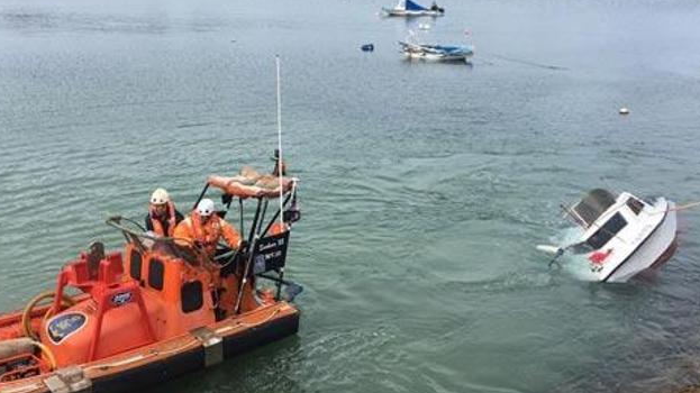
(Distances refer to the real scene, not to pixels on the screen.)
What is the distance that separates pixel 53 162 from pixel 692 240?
1595 cm

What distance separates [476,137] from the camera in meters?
25.1

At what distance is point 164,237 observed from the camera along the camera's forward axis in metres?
10.3

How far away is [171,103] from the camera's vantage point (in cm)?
2963

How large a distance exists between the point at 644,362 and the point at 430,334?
3.14 metres

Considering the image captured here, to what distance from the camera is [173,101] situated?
98.8 ft

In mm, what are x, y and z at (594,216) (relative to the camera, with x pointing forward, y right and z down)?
(15554, 4831, 389)

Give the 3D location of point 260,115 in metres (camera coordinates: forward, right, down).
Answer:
(27.85, -3.19, -2.89)

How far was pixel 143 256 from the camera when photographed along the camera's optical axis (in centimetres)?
1048

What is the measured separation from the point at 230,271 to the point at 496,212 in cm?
825

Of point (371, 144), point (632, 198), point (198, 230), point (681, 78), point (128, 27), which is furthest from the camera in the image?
point (128, 27)

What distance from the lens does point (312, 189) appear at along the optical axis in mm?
19384

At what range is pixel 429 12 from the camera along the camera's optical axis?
6974 centimetres

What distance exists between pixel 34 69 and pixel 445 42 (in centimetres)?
2686

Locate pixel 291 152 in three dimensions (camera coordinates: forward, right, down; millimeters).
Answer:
(23221, -1731, -1313)

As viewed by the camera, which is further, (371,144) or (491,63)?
(491,63)

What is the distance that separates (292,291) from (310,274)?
2.19m

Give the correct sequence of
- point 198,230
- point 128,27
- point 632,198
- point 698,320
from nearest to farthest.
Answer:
point 198,230 < point 698,320 < point 632,198 < point 128,27

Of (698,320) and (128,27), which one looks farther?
(128,27)

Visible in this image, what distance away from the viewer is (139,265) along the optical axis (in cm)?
1059

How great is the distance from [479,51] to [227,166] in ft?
97.6

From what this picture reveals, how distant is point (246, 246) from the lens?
11045 mm

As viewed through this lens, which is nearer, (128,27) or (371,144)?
(371,144)
